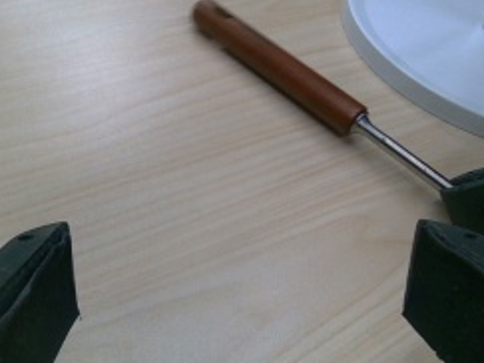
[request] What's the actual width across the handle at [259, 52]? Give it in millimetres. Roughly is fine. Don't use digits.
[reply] seventeen millimetres
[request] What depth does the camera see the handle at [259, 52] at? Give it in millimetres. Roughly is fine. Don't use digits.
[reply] two hundred thirty-nine millimetres
